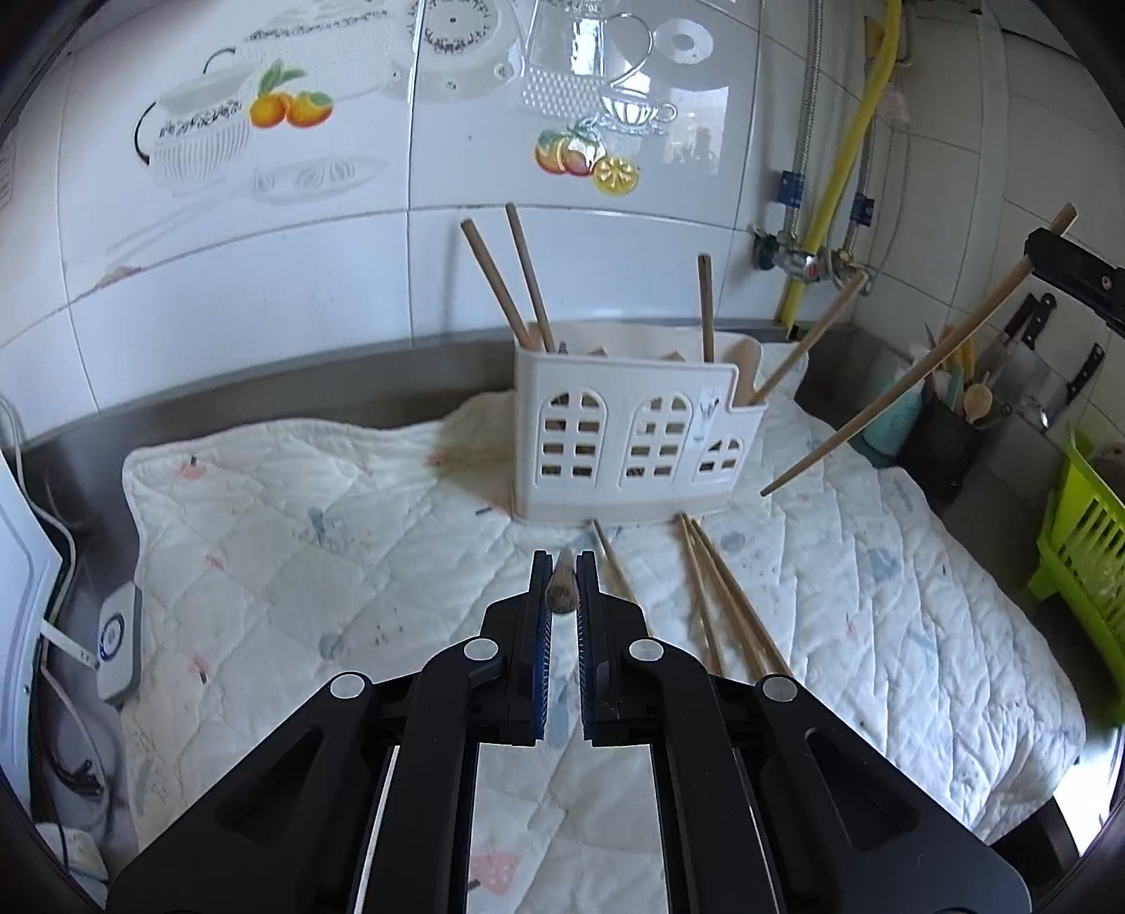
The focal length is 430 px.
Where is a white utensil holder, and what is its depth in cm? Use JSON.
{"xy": [634, 433], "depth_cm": 29.3}
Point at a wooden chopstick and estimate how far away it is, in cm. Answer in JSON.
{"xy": [517, 239], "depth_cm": 26.9}
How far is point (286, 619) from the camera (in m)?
0.232
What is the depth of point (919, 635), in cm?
24.7
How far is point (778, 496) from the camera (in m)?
0.387
